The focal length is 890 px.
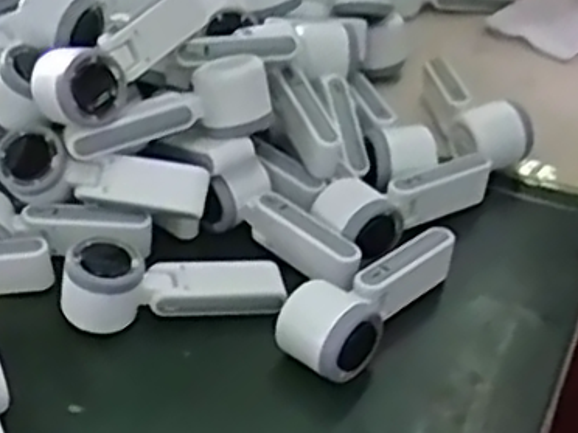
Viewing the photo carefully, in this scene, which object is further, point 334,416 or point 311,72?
point 311,72

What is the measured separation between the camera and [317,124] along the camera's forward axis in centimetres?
74.6

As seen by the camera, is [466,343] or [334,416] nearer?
[334,416]

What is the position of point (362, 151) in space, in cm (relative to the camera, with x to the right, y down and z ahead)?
(6.2, -5.5, 79.2)

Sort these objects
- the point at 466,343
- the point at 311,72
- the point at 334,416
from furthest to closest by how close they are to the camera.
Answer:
the point at 311,72 > the point at 466,343 > the point at 334,416

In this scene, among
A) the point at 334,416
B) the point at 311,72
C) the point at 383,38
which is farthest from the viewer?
the point at 383,38

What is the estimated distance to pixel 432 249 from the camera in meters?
0.71

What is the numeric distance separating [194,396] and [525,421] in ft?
0.73

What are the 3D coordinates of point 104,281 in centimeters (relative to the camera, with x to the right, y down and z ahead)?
(-13.2, 4.7, 63.2)

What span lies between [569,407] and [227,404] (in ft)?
2.70

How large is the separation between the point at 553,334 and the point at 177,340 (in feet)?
0.90

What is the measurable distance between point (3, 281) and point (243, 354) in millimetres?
198

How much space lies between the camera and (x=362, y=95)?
837 mm

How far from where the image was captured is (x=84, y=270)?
62.9 cm

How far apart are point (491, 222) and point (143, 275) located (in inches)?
12.44

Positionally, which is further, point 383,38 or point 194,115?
point 383,38

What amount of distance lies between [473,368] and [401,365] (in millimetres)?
49

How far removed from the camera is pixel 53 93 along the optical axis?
0.66 m

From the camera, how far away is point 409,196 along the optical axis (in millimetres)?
755

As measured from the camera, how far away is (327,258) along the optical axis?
27.19 inches

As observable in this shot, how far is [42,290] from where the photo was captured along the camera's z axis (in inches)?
26.90

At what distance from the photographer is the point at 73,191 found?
70.8 cm

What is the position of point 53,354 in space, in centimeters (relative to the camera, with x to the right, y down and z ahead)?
(-17.6, 10.3, 64.9)
